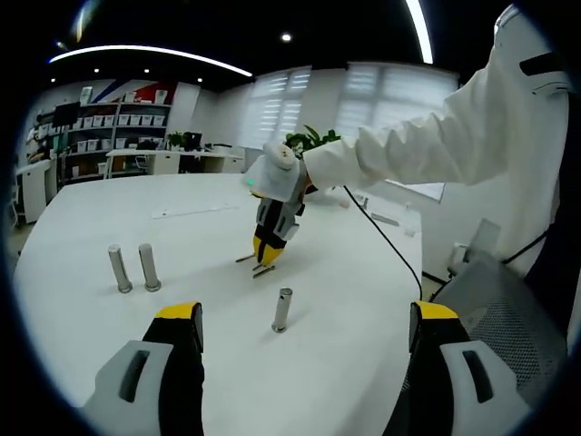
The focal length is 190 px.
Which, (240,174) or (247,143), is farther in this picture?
(247,143)

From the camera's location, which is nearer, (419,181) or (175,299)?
(175,299)

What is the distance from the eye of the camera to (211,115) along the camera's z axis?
4.389 meters

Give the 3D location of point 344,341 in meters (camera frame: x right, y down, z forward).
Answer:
(0.055, 0.153, 0.207)

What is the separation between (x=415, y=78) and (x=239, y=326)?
2943 millimetres

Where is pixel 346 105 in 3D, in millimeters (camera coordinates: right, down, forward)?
(631, -1641, 2313)

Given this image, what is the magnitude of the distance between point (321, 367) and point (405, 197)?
2.310 m

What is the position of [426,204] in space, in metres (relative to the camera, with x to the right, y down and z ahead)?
(1.478, -0.198, 1.929)

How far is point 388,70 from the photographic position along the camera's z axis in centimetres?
183.0

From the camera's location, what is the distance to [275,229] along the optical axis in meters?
0.306

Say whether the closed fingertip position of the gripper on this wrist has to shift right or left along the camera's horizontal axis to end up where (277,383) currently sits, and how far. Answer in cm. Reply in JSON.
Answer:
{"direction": "left", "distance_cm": 2.8}

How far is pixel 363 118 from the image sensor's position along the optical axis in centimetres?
221.0

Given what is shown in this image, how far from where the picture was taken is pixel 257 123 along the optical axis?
11.211 feet

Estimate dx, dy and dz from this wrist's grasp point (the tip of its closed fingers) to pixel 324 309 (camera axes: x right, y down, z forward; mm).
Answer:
(30, 71, 144)

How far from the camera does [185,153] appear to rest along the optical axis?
248.6cm

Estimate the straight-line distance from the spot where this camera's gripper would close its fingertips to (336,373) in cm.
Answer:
12.0

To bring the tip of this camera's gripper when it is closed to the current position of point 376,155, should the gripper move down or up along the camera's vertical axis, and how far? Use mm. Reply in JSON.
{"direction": "up", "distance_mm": 154}

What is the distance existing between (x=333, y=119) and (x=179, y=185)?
2.423 m

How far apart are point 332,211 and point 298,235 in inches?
14.52

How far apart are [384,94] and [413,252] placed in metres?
2.404

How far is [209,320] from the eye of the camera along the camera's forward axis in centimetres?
19.0

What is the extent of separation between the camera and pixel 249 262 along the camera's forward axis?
13.11 inches

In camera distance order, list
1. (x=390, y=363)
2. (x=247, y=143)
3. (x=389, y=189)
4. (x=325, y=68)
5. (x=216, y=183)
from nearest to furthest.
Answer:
1. (x=390, y=363)
2. (x=216, y=183)
3. (x=389, y=189)
4. (x=325, y=68)
5. (x=247, y=143)

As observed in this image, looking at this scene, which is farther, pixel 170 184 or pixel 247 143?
pixel 247 143

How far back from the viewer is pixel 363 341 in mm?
206

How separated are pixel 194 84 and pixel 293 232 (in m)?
5.626

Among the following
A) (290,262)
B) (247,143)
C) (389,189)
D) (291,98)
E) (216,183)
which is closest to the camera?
(290,262)
